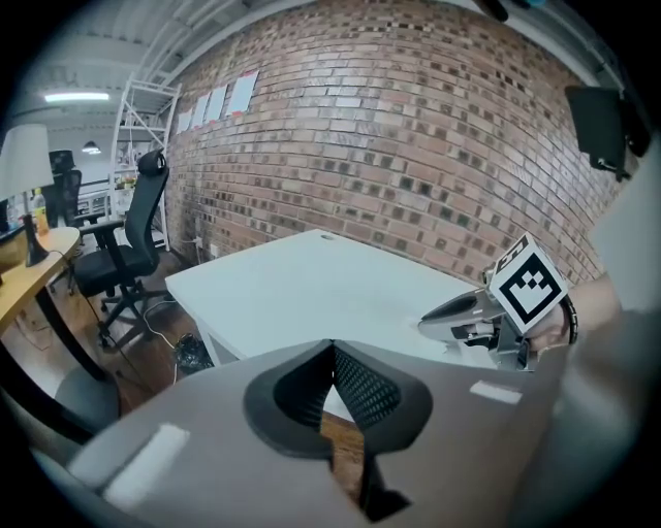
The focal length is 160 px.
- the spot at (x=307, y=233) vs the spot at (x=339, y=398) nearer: The spot at (x=339, y=398)
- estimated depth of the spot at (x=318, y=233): 63.7 centimeters
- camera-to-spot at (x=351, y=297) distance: 27.5 centimeters
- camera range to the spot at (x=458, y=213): 49.2 centimeters
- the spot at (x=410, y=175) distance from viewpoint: 51.5 centimeters
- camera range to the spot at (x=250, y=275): 25.5 centimeters
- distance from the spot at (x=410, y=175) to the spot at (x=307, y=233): 46.5 centimeters
